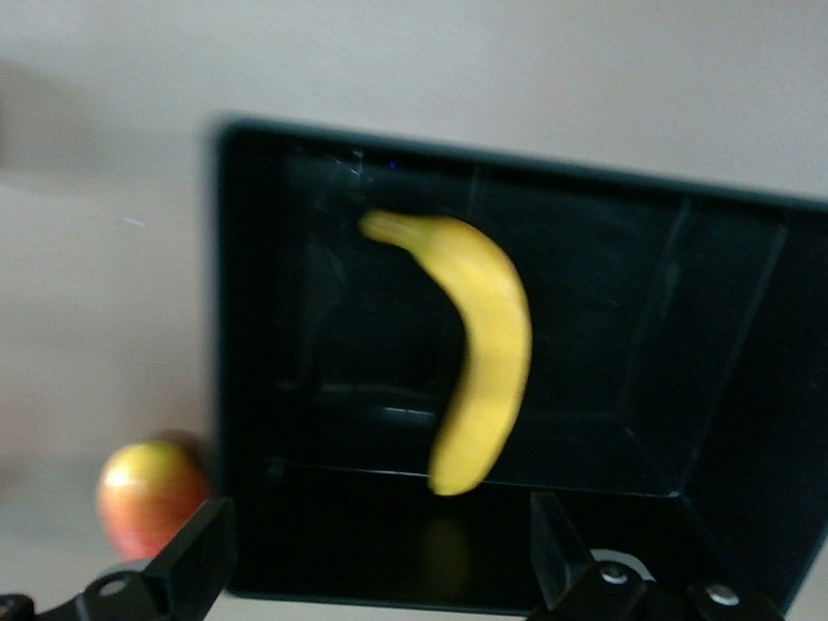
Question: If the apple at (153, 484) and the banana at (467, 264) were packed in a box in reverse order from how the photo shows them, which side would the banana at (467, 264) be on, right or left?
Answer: left

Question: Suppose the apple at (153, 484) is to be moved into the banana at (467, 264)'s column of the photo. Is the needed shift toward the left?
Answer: no

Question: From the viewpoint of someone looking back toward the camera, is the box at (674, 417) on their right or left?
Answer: left

